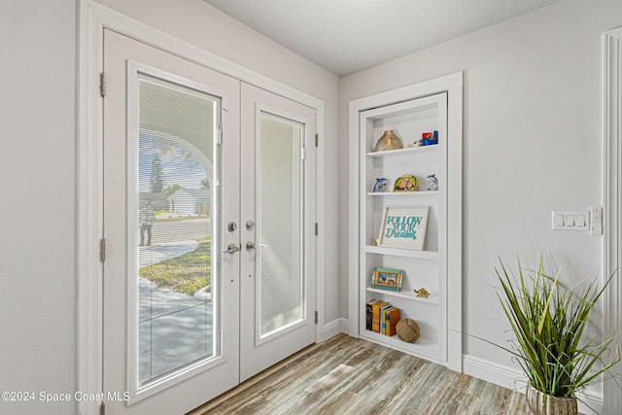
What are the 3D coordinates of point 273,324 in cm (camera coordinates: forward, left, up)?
(238, 29, -91)

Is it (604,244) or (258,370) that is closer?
(604,244)

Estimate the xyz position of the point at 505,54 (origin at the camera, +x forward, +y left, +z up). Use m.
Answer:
(2.11, -1.35, 1.06)

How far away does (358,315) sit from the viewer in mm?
2889

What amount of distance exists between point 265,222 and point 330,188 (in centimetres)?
87

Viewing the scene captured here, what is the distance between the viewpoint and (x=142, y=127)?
1636 mm

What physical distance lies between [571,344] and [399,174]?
169 centimetres

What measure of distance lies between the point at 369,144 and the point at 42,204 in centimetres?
243

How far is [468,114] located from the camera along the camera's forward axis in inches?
89.4

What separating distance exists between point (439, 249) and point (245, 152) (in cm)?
167

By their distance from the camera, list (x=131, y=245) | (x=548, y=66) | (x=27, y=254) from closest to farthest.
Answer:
(x=27, y=254), (x=131, y=245), (x=548, y=66)

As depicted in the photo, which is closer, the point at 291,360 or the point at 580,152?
the point at 580,152

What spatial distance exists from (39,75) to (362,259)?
252cm

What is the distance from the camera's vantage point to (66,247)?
1.38 meters

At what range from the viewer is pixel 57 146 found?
53.5 inches

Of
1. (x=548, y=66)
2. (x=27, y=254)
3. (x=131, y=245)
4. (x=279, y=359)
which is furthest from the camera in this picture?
(x=279, y=359)

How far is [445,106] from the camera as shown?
237cm

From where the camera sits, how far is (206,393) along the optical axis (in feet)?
6.19

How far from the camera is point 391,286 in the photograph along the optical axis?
2.78 meters

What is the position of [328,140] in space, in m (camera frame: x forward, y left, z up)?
(2.90, -0.17, 0.64)

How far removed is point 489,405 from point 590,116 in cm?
187

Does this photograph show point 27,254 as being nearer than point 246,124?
Yes

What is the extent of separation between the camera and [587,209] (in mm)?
1821
